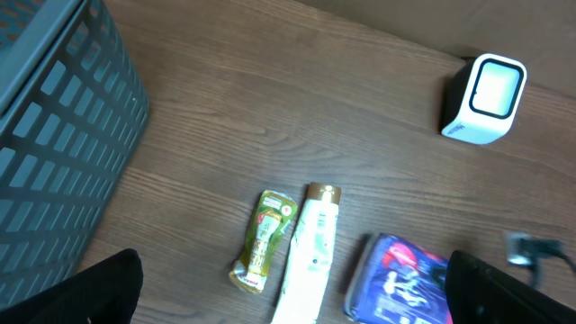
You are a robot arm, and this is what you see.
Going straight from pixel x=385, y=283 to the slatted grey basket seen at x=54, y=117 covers 40.0 cm.
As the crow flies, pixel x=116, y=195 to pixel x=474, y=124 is 55.5 cm.
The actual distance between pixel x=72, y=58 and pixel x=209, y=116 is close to 24.0 cm.
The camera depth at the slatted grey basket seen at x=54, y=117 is 23.4 cm.
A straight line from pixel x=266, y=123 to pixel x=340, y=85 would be 14.7 cm long.
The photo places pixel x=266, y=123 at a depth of 47.5 cm.
